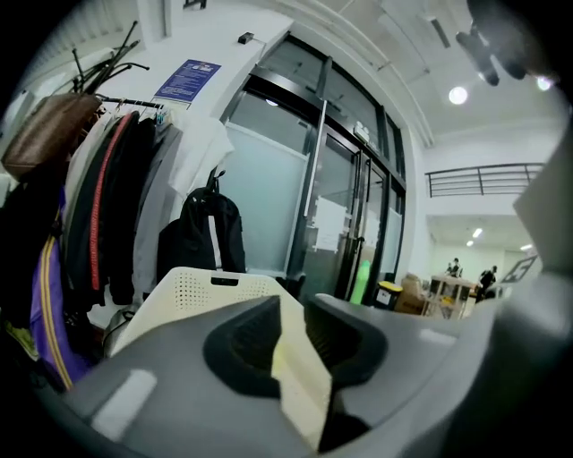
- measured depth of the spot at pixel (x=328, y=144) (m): 1.46
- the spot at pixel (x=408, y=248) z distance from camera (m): 2.30
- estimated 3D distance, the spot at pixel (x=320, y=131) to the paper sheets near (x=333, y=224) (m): 1.06
